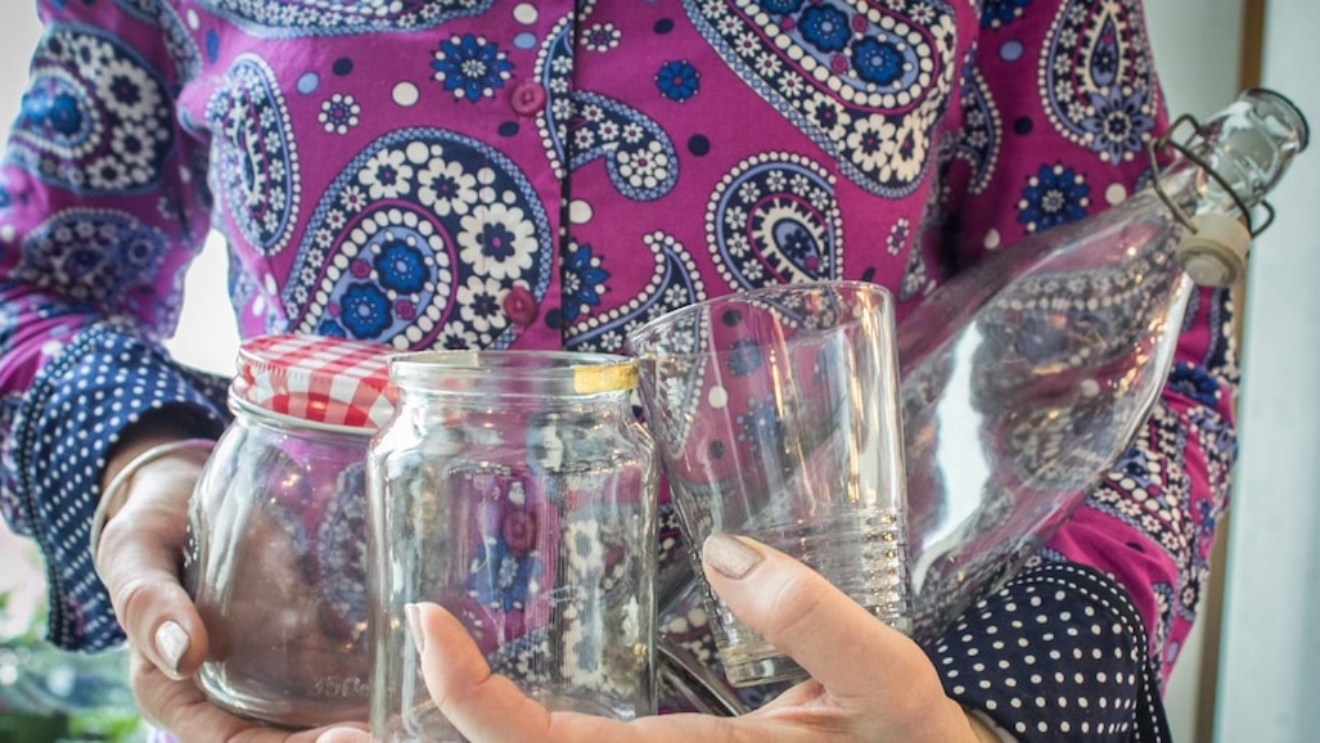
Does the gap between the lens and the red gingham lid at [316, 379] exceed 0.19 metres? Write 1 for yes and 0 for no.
1
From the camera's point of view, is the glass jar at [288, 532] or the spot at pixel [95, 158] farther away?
spot at pixel [95, 158]
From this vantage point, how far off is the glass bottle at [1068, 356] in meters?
0.529
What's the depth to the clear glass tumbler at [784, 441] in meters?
0.390
